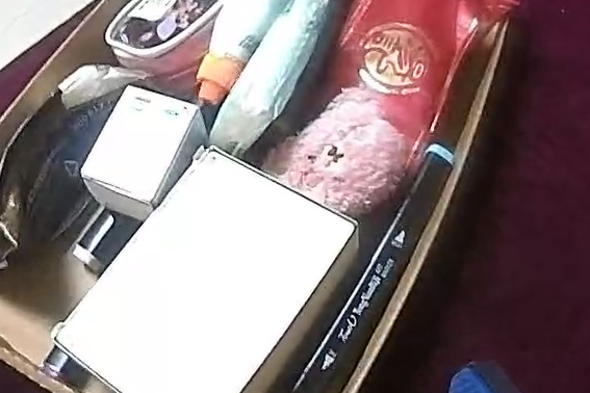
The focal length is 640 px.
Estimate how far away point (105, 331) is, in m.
0.229
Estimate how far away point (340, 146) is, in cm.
24.9
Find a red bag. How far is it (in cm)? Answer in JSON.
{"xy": [408, 47], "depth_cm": 28.6}
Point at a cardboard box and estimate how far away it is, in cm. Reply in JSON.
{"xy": [453, 182], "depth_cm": 24.7}
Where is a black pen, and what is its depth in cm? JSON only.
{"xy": [357, 299], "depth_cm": 23.6}
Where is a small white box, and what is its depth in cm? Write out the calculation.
Pixel: (137, 141)
Edge pixels: (104, 127), (181, 175)
Apparent size = √((181 - 104)² + (175 - 127)²) = 91 px
Actual size ≈ 3.9 cm
Distance from the camera = focal length × actual size / apparent size = 640 × 3.9 / 91 = 27.4 cm
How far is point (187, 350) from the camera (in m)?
0.219
